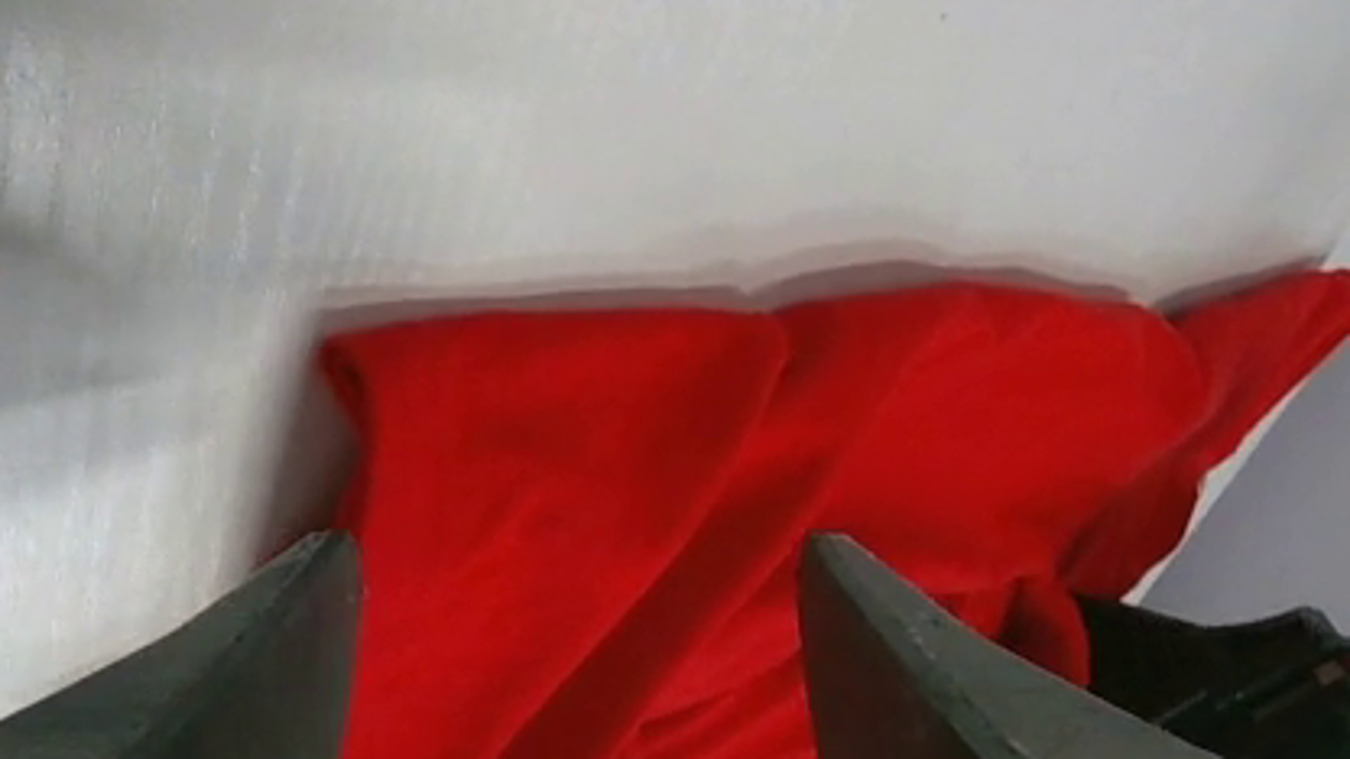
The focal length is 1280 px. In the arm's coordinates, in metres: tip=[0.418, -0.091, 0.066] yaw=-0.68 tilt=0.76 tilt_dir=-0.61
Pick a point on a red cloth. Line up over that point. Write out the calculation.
Red cloth: pixel (589, 497)
Spot straight below the gripper: (347, 363)
Error right in the image ≈ 0.036 m
Error up in the image ≈ -0.053 m
Image right, in the arm's axes = (cos(yaw), sin(yaw)) = (cos(-0.68), sin(-0.68)) = (0.778, -0.629)
Image up, in the arm's axes = (-sin(yaw), cos(yaw)) = (0.629, 0.778)
Move = error right × image right + error up × image up = 0.036 × (0.778, -0.629) + (-0.053) × (0.629, 0.778) = (-0.005, -0.064) m
Target = tip + move = (0.418, -0.091) + (-0.005, -0.064) = (0.413, -0.155) m
Distance to move = √((-0.005)² + (-0.064)²) = 0.064 m
Lined up before moving (within 0.02 m)? 0.064 ≥ 0.02, so no
